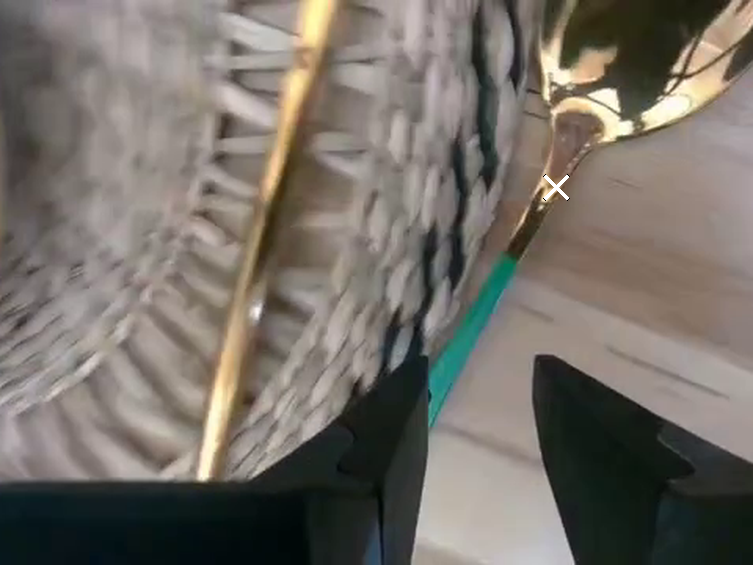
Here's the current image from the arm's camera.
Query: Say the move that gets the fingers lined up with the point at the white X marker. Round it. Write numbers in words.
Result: Two centimetres to the right, four centimetres up.
